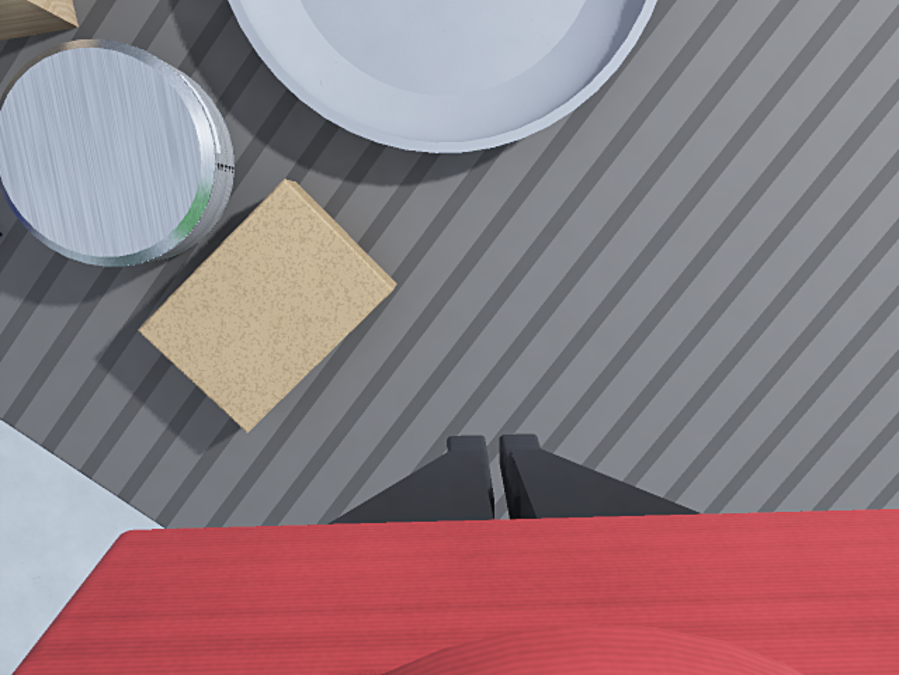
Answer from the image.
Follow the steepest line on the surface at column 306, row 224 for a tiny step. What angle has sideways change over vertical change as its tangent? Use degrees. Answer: 90°
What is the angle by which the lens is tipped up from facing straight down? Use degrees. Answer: 10°
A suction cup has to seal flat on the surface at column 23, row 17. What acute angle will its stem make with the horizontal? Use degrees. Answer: 0°
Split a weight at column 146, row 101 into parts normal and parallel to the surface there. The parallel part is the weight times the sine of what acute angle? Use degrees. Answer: 0°
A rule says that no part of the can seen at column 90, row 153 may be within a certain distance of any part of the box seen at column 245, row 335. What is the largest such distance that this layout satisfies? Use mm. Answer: 10 millimetres
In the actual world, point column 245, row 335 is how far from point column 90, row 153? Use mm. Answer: 89 millimetres
